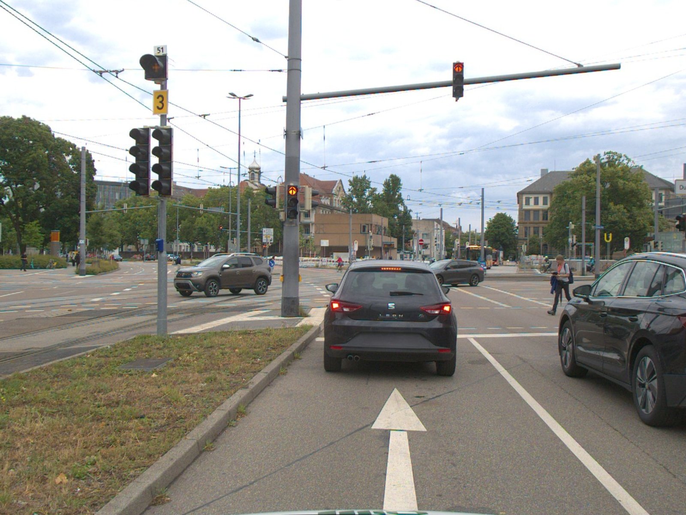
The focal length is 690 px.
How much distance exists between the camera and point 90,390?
23.3 feet

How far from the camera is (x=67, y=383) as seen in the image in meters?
7.66

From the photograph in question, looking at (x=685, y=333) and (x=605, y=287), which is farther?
(x=605, y=287)

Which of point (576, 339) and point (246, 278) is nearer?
point (576, 339)

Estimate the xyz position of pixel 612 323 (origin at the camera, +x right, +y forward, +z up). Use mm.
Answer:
(3009, 7760, -698)

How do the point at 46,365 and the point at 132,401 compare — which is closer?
the point at 132,401

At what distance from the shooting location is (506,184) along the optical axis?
131 ft

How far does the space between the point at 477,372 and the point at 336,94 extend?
993 cm

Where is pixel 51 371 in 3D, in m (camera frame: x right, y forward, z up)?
(-3.64, 8.63, -1.35)

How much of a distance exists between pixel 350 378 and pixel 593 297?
3.18 meters

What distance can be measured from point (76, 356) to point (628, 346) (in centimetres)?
714

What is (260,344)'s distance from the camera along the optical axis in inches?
423

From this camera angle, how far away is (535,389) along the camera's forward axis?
8.23m

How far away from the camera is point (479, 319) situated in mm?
18000

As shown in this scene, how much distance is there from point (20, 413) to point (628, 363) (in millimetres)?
6005

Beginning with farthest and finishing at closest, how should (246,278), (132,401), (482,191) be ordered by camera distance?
(482,191) → (246,278) → (132,401)

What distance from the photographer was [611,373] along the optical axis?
7842 millimetres

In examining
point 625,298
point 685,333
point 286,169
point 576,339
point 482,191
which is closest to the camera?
point 685,333

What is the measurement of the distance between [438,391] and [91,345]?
6.56m

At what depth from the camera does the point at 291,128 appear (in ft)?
57.0

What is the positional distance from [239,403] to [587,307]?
4659 millimetres

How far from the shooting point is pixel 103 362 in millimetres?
9337

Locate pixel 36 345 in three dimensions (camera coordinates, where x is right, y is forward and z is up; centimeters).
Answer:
(-524, 1181, -144)
